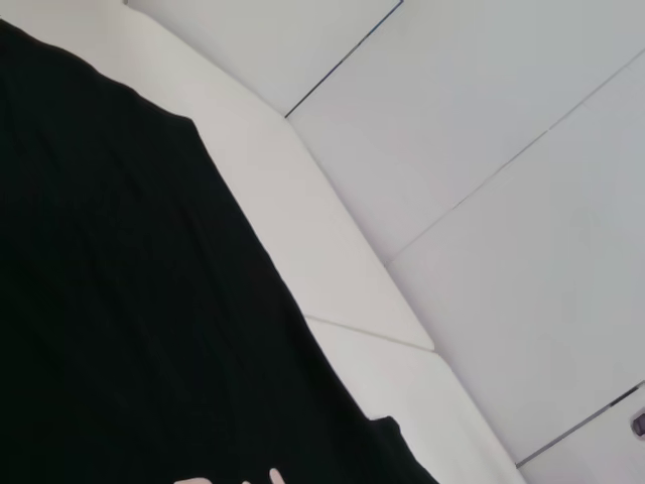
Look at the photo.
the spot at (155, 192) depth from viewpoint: 0.566 meters
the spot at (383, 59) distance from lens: 1.161 meters
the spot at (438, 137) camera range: 1.065 meters
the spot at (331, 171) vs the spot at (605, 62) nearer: the spot at (605, 62)
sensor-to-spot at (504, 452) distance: 0.878 meters
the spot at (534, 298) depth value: 0.922 meters
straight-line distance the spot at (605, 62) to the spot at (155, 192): 0.734 meters
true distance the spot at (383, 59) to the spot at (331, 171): 0.231 meters
